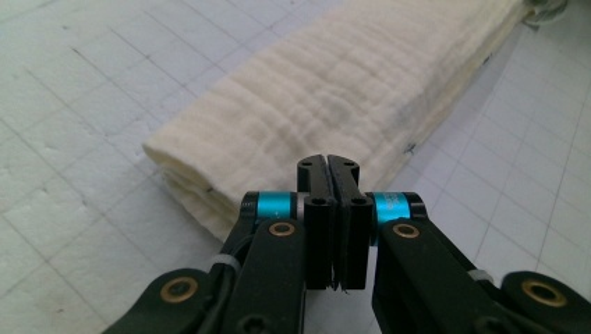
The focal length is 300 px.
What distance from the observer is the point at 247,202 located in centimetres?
7.9

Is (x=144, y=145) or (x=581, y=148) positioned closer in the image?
(x=144, y=145)

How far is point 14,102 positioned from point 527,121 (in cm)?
25.0

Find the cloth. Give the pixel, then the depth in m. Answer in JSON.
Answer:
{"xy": [335, 89], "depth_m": 0.119}

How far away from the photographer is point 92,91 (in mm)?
127

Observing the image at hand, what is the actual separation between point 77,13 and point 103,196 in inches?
3.93

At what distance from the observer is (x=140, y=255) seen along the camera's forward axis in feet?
0.336

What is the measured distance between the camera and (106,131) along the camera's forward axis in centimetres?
12.0

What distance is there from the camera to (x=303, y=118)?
4.16 inches

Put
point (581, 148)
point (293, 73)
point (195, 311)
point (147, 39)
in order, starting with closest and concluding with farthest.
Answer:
point (195, 311), point (293, 73), point (147, 39), point (581, 148)

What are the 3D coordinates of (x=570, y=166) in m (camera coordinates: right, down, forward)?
(0.149, -0.001, 0.162)

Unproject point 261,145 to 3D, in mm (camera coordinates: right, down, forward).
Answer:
(-11, -7, 98)

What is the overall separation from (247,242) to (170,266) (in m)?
0.048

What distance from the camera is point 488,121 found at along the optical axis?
16.6cm

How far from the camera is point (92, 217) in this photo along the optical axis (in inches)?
4.12

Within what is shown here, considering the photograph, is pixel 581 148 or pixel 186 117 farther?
pixel 581 148

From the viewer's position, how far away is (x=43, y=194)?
0.346 ft

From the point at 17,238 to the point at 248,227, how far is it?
8.2cm
